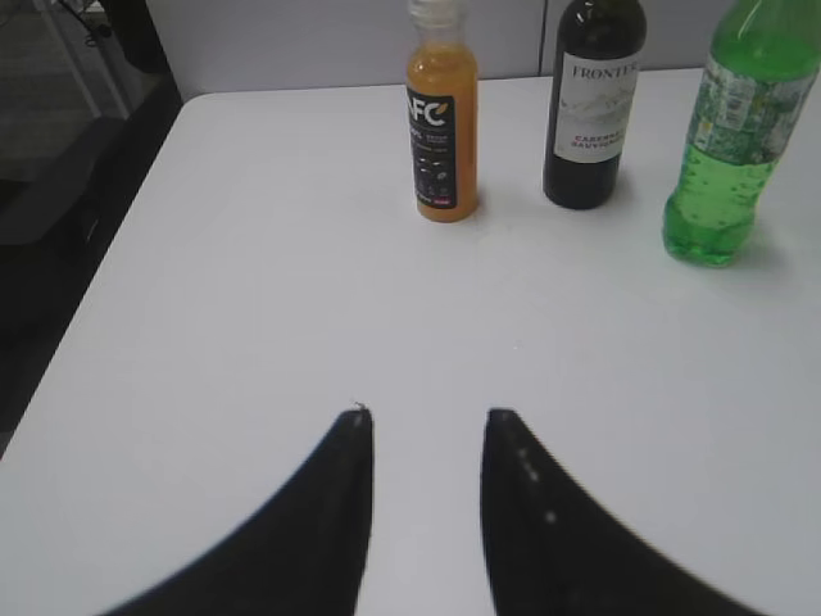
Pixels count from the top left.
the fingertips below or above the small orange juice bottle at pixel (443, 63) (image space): below
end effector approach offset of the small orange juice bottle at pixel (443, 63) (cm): 36
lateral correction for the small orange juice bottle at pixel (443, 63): right
